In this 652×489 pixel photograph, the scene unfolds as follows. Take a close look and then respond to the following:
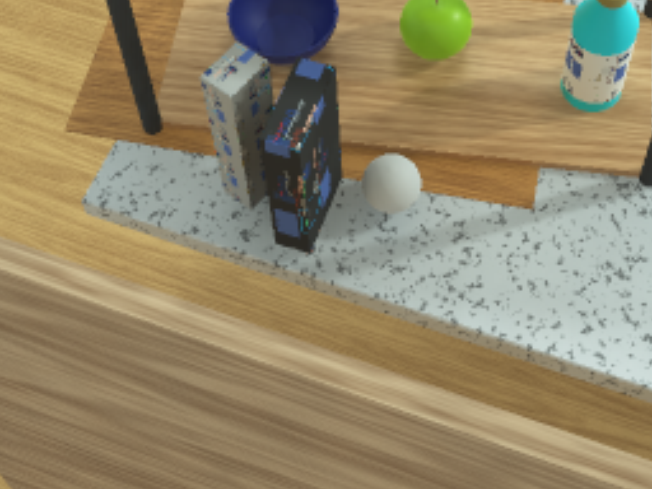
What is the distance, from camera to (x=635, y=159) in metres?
1.224

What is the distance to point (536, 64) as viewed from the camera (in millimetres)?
1283

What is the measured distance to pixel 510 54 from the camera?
129.0 cm

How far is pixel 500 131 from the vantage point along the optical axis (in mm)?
1246

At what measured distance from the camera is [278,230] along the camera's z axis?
3.873ft

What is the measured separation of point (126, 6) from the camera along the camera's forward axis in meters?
1.098

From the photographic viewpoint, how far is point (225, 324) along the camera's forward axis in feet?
2.472

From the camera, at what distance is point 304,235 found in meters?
1.171
